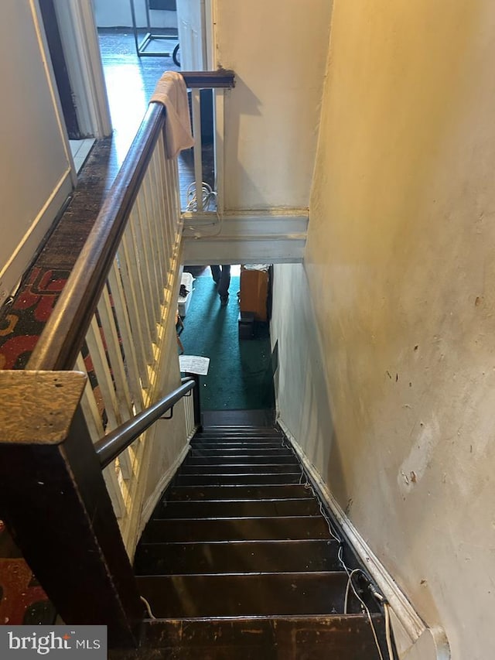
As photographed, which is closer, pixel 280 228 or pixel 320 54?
pixel 320 54

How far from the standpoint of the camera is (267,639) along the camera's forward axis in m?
1.21

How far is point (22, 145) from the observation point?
229 centimetres

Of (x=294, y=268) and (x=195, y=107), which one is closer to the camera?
(x=195, y=107)

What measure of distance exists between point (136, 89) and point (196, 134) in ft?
8.97

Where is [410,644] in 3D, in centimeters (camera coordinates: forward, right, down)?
(114, 42, 80)

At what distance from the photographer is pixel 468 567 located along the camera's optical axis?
0.91m

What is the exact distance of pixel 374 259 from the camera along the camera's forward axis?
5.10 feet

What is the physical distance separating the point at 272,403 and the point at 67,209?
11.1ft

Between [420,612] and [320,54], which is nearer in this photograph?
[420,612]

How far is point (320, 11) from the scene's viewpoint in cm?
222

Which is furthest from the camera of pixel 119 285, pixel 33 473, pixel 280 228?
pixel 280 228

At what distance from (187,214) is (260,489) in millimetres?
1745

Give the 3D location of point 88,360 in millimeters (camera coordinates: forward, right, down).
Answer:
(1913, -681, 129)

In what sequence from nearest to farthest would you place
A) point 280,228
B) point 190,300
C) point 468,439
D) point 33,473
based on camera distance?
point 33,473 → point 468,439 → point 280,228 → point 190,300

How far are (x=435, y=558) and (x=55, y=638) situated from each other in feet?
2.99

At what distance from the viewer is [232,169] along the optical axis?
109 inches

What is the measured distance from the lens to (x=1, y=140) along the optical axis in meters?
2.09

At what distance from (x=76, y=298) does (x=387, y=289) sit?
0.94m

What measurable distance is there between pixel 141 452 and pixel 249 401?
379 cm

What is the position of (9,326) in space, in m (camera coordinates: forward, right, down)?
(2.06, -1.10, -0.01)

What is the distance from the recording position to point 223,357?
5840mm

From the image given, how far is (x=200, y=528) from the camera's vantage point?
75.6 inches
